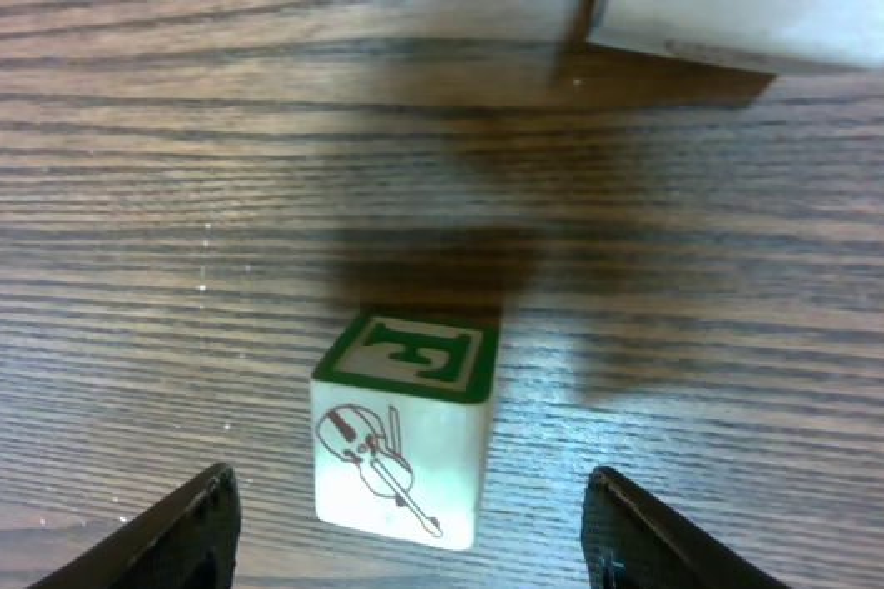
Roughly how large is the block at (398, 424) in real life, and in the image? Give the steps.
Physical span ≈ 4.0 cm
Edge pixels: (384, 534), (412, 319)
Span in pixels = √((412 − 384)² + (534 − 319)²) = 217 px
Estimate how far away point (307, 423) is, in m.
0.129
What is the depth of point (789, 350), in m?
0.097
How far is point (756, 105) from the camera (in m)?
0.085
